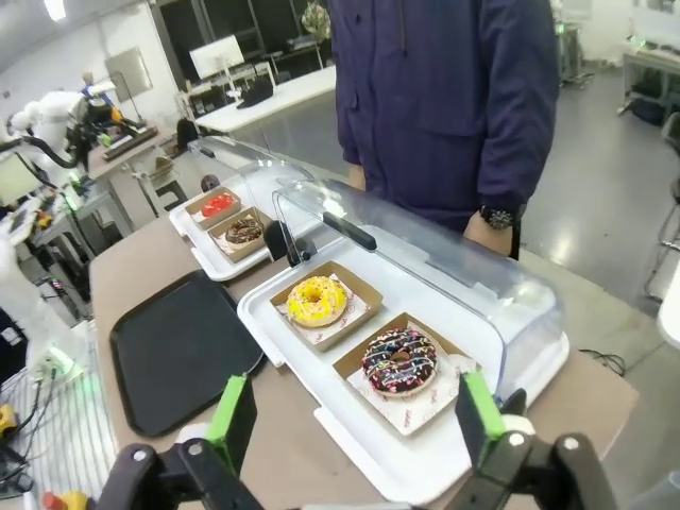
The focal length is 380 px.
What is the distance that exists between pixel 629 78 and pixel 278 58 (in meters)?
4.022

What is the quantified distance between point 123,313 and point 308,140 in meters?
3.034

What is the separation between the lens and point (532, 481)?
0.085m

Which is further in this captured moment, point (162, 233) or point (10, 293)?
point (162, 233)

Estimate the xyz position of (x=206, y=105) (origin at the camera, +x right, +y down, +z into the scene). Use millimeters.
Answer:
(-1300, -1527, 3349)

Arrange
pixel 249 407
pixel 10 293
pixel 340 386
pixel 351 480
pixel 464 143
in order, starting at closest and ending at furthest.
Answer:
pixel 249 407, pixel 351 480, pixel 340 386, pixel 464 143, pixel 10 293

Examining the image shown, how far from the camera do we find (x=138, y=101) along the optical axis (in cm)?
445.1

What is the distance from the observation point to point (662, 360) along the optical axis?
94.3cm

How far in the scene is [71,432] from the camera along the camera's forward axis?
26.75 inches

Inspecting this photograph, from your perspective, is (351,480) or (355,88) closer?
(351,480)

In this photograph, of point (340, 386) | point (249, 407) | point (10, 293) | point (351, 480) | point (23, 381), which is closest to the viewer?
point (249, 407)

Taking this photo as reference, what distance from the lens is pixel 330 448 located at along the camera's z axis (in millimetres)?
423

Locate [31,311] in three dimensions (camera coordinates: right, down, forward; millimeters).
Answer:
(-764, 121, 720)

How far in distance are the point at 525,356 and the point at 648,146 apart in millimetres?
2947

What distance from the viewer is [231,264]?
765 mm

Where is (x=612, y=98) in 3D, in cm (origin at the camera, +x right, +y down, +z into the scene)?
(275.7, -167.0, 292.0)

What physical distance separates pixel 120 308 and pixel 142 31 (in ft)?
16.781

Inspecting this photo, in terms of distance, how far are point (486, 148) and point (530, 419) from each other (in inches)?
15.50

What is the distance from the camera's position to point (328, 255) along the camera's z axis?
69.5 centimetres

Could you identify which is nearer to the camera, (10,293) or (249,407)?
(249,407)

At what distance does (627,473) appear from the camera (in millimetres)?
735

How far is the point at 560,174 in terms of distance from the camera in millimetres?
2082

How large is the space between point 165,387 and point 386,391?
14.30 inches
